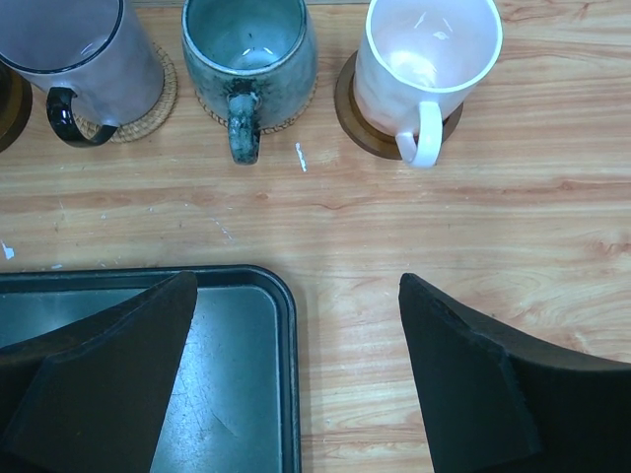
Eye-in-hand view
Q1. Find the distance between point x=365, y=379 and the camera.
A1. 30.2cm.

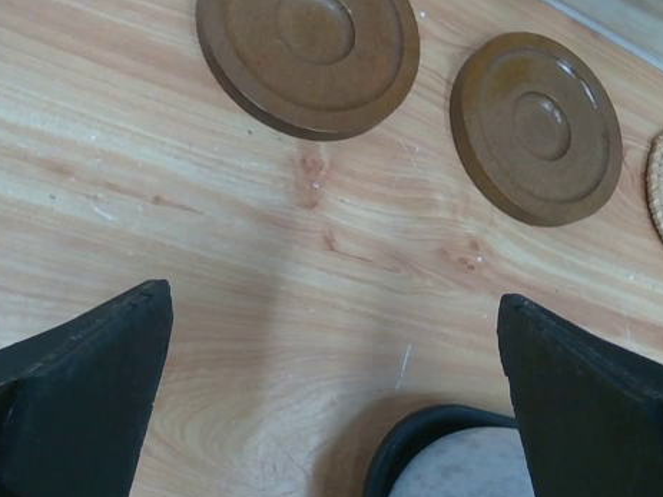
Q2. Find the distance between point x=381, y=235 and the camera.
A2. 26.3cm.

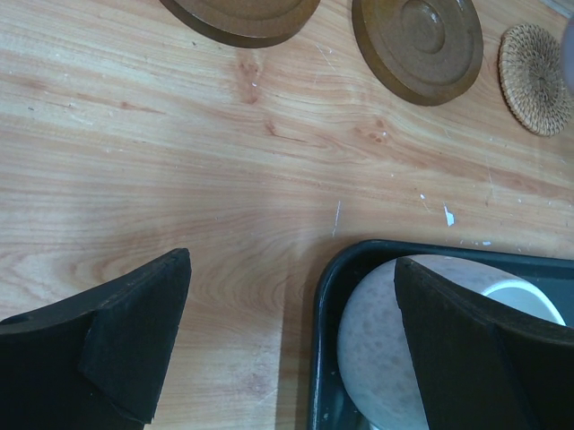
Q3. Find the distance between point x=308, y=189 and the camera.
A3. 20.7cm.

